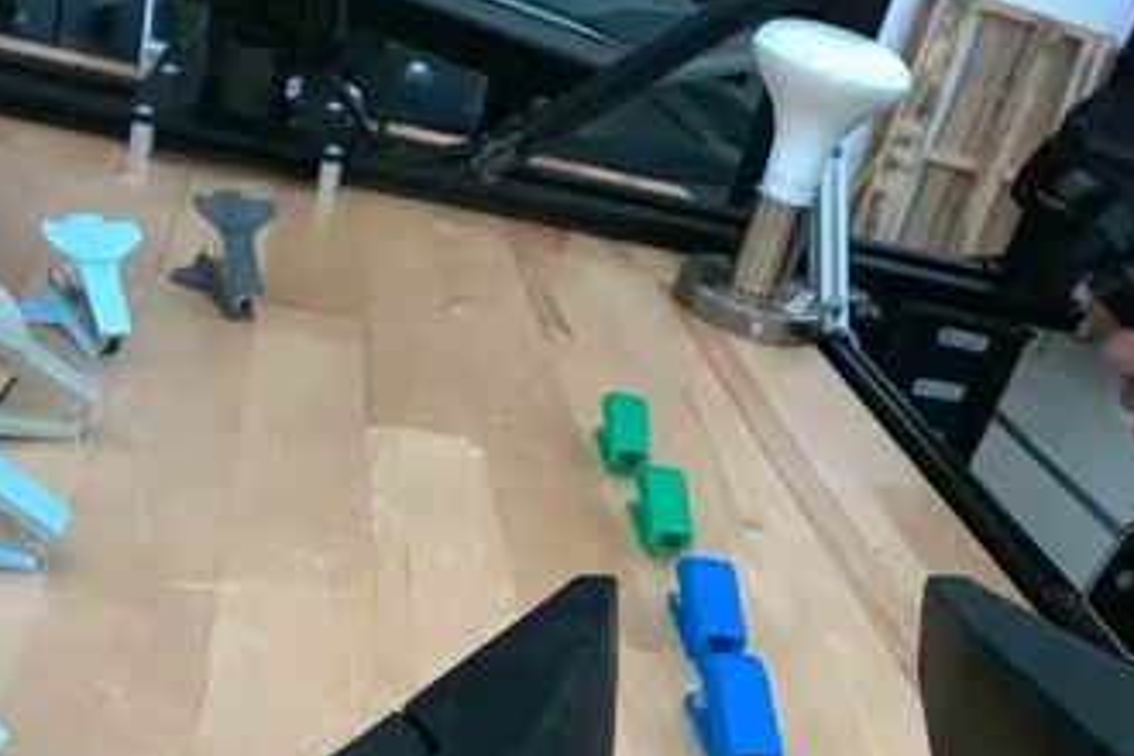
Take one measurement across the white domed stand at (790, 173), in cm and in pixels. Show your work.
Physical size ≈ 18.9 cm
Edge pixels: (731, 332), (843, 32)
Size in pixels = √((843 − 731)² + (332 − 32)²) = 320 px
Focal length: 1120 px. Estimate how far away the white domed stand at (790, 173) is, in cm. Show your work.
Depth = focal length × physical size ÷ size in pixels = 1120 × 18.9 ÷ 320 = 66.2 cm
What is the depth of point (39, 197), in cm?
55.9
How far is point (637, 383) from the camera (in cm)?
58.7
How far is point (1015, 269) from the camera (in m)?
0.956
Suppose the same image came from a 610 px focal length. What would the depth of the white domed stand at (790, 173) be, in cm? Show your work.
Depth = focal length × physical size ÷ size in pixels = 610 × 18.9 ÷ 320 = 36.0 cm
